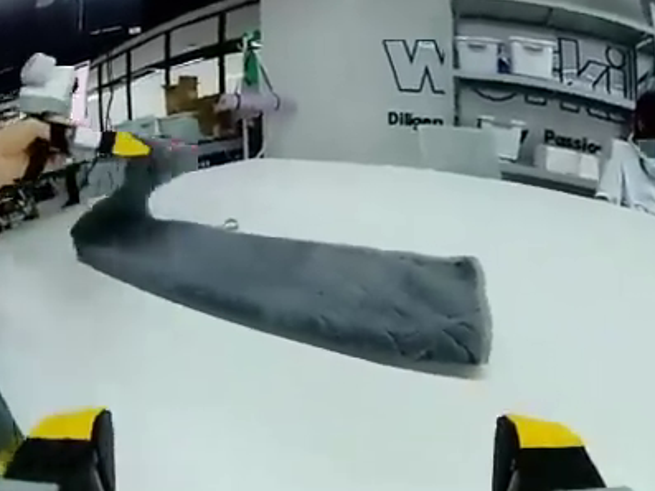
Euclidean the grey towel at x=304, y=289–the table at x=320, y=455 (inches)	6.6
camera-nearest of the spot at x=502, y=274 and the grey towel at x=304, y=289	grey towel at x=304, y=289
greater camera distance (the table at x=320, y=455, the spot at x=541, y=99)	spot at x=541, y=99
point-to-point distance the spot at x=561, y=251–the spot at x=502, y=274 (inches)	6.8
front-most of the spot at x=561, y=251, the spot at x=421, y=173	spot at x=561, y=251
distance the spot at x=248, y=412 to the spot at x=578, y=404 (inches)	9.1
